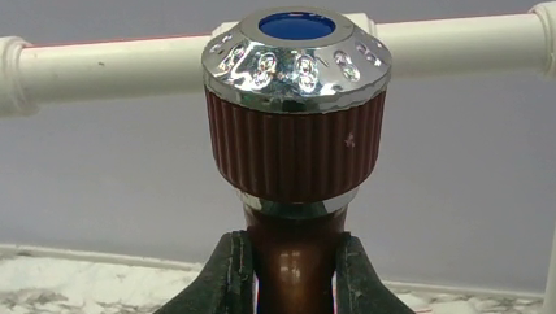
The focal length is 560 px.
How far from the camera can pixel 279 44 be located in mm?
105

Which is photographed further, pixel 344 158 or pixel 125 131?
pixel 125 131

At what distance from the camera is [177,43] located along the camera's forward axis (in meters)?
0.234

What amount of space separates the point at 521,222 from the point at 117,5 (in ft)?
1.566

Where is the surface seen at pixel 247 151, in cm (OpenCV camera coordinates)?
(-0.6, -0.1, 10.9)

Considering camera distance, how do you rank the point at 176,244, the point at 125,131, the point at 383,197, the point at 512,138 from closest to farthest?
the point at 512,138 → the point at 383,197 → the point at 125,131 → the point at 176,244

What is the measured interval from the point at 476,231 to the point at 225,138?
1.800ft

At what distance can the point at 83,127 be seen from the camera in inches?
26.62

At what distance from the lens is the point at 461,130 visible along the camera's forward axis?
1.812 feet

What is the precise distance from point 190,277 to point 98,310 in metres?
0.113

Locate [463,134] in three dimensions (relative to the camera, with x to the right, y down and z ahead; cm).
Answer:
(18.6, -2.3, 55.4)

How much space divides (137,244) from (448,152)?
42.2 cm

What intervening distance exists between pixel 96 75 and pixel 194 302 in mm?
159

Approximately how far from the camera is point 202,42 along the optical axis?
23.3 centimetres

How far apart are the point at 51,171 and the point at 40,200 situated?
0.185 feet

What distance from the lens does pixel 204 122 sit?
2.062 ft

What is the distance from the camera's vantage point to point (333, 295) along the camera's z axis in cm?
9.8

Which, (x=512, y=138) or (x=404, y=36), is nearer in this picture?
(x=404, y=36)

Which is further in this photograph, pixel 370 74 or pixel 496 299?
pixel 496 299

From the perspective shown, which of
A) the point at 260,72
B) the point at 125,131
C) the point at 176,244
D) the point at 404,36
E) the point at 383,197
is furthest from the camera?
the point at 176,244

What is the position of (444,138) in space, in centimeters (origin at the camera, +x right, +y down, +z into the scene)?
(17.0, -1.9, 56.1)

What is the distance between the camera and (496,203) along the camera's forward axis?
1.904 ft

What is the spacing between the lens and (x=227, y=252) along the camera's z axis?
0.119 m
